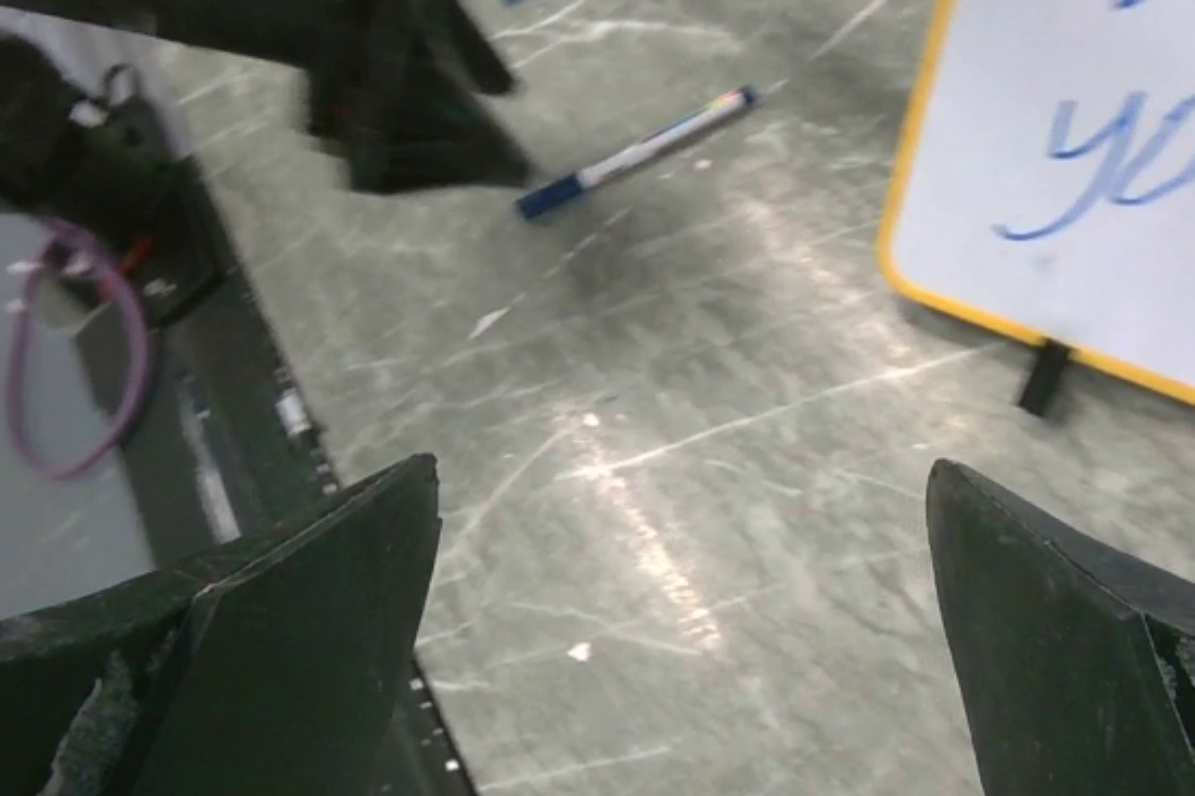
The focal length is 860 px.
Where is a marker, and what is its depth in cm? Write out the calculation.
Location: (543, 200)
Opposite edges: (520, 212), (755, 93)
Size in the image = √((755 - 520)² + (212 - 93)²) = 263 px
Actual size ≈ 14.1 cm
Distance = focal length × actual size / size in the image = 860 × 14.1 / 263 = 46.1 cm
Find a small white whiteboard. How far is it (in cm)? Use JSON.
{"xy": [1139, 178], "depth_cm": 29.6}
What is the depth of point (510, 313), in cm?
44.9
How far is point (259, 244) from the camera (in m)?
0.530
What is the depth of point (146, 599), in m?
0.086
